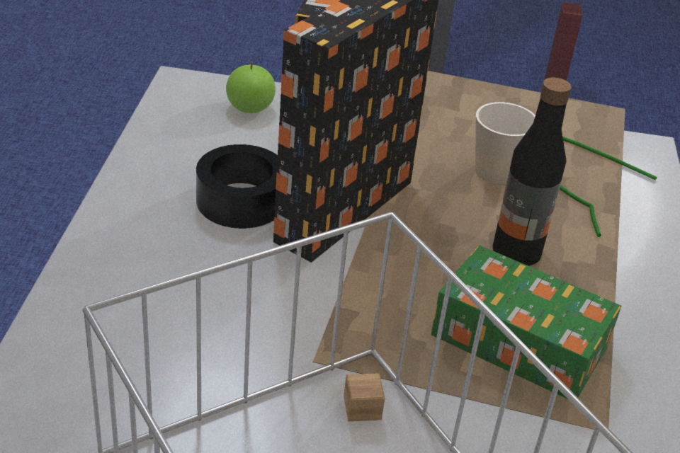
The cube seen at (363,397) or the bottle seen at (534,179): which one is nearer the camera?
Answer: the cube
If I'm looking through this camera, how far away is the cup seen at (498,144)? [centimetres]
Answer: approx. 129.1 cm
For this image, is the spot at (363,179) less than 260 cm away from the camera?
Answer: yes
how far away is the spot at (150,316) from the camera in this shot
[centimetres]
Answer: approx. 109.1 cm
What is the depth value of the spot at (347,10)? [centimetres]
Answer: approx. 107.8 cm
